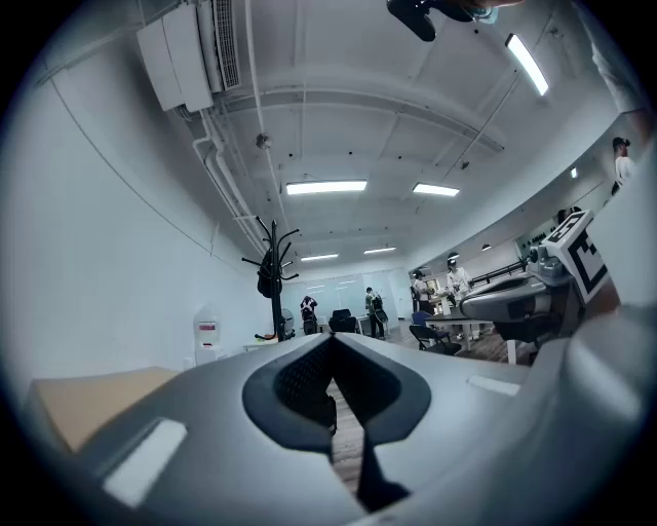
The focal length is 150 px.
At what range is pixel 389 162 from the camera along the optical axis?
2.671 metres

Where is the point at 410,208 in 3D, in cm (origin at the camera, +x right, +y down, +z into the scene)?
(245.5, -162.1, 432.6)

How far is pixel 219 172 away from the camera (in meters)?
1.437

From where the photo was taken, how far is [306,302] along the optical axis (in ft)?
13.461

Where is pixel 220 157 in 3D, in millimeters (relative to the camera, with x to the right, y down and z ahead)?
(-1158, -1084, 1245)

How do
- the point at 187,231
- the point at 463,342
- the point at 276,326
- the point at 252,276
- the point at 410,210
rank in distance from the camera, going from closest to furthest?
the point at 276,326 → the point at 187,231 → the point at 463,342 → the point at 252,276 → the point at 410,210

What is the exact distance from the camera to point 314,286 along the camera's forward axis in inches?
213.17

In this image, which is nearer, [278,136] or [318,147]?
[278,136]

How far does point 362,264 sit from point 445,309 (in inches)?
164.99

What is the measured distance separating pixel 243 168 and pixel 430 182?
4.054 meters

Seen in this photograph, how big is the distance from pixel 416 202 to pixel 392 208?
743 millimetres

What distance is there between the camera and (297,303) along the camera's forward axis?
5154 mm

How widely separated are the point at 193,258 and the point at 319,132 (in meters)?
2.478

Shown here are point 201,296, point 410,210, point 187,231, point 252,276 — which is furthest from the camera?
point 410,210

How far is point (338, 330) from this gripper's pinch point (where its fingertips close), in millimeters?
2760

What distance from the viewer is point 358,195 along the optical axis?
357.0 centimetres

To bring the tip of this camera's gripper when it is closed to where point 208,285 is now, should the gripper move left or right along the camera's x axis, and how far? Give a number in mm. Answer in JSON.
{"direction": "left", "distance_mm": 1675}

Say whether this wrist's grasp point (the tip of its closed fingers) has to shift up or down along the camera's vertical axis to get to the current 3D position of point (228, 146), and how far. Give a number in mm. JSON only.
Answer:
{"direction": "up", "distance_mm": 1421}

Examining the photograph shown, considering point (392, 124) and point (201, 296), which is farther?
point (392, 124)

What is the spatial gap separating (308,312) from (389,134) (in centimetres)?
423.0

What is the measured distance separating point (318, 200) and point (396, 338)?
14.399ft

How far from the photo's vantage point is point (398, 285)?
5.833 metres

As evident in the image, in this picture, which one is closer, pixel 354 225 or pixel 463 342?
pixel 463 342

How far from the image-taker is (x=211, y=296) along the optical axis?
6.005 feet

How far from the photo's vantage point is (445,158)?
2.509 m

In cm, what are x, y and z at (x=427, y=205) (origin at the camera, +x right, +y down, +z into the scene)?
(308.4, -173.6, 429.5)

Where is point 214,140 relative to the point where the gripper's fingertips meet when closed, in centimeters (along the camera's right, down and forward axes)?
(-117.4, -126.3, 98.5)
